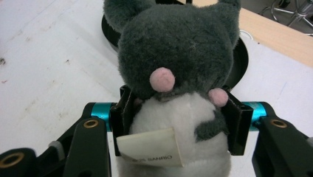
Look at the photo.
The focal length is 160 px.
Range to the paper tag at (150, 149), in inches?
2.5in
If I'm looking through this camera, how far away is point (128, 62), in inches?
2.8in
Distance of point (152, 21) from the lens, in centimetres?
6.8cm
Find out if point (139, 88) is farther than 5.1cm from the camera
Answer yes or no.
yes
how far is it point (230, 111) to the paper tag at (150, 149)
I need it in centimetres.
4.6cm
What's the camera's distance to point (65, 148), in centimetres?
7.1cm
